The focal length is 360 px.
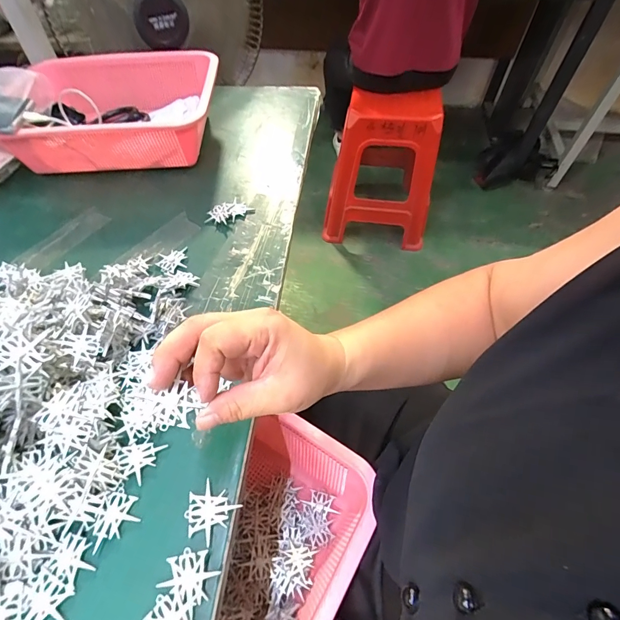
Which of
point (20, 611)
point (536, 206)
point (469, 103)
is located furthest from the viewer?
point (469, 103)

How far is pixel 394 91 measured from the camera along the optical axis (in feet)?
3.915

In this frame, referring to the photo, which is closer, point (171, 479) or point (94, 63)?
point (171, 479)

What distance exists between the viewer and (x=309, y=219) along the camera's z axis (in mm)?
1561

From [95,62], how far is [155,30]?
15.9cm

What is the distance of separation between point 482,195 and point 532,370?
168.3 cm

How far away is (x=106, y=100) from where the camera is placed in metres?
0.584

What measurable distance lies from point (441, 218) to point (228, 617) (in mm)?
1524

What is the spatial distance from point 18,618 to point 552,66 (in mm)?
2770

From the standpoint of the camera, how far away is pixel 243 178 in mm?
496

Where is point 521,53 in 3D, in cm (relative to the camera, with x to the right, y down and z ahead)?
(99.5, -121.6, 180.0)

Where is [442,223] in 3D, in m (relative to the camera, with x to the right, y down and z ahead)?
(0.541, -0.358, 1.542)

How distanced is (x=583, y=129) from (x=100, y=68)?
6.337ft

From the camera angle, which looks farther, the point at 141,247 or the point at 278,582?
the point at 141,247

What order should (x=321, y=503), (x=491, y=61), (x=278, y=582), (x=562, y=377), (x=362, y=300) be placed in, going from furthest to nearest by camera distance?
(x=491, y=61) > (x=362, y=300) > (x=321, y=503) > (x=278, y=582) > (x=562, y=377)

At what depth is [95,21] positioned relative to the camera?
4.234ft

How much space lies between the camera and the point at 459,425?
220mm

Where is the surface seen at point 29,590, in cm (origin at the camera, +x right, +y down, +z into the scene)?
(-18.6, 18.6, 22.7)

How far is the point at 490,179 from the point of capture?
5.445 ft

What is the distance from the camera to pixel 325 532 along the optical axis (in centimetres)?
36.7

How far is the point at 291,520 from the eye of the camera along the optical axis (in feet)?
1.234

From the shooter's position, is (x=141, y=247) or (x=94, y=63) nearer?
(x=141, y=247)

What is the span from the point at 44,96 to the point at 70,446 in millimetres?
519
